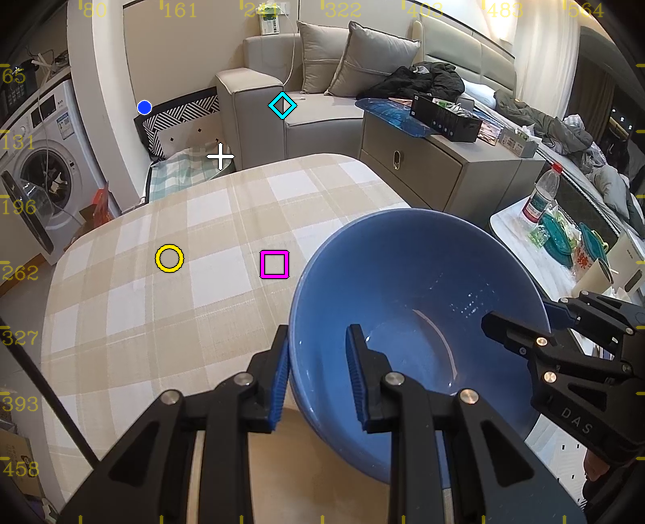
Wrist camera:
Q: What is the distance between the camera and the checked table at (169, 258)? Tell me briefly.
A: I'd say 308 mm.
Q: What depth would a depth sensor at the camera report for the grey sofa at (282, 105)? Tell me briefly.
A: About 740 mm.
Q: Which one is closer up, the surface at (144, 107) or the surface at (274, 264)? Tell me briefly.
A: Should be the surface at (274, 264).
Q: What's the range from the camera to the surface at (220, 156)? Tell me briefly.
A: 1277 mm or so.
